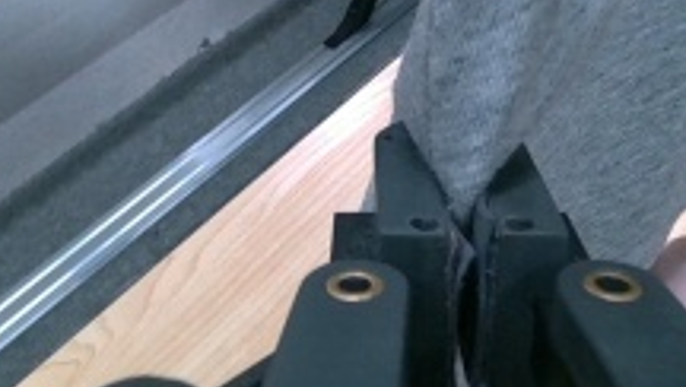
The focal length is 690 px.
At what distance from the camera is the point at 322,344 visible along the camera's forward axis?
6.5 centimetres

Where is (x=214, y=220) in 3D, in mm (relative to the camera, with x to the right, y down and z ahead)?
(-88, 18, 484)

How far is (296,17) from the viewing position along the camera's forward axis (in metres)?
1.558

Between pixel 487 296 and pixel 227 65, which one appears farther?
pixel 227 65

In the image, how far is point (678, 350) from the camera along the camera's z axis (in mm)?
62

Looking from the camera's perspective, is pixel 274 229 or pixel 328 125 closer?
pixel 274 229

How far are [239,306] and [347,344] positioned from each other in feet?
1.264

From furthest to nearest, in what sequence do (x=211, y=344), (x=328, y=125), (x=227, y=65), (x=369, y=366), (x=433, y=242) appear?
(x=227, y=65)
(x=328, y=125)
(x=211, y=344)
(x=433, y=242)
(x=369, y=366)

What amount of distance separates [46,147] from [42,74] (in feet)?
0.800

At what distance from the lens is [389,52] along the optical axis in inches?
57.16

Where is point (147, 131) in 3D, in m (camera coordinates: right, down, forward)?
(-0.392, -0.127, 1.397)

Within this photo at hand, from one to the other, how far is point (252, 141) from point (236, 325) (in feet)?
3.084

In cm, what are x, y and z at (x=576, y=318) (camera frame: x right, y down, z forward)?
(2.3, 1.2, 6.7)

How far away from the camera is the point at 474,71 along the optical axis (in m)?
0.090

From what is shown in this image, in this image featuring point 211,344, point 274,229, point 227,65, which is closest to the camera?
point 211,344

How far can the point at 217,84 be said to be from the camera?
145.8 centimetres

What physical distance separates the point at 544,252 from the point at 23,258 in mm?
1312

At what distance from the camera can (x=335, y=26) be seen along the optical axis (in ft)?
4.992

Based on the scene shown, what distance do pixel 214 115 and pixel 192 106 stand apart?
0.199 ft

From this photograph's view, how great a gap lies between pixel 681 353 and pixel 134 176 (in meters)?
1.340

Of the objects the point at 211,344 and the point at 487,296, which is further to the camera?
the point at 211,344

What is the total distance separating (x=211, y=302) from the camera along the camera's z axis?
17.51 inches

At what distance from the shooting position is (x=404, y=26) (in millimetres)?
1493
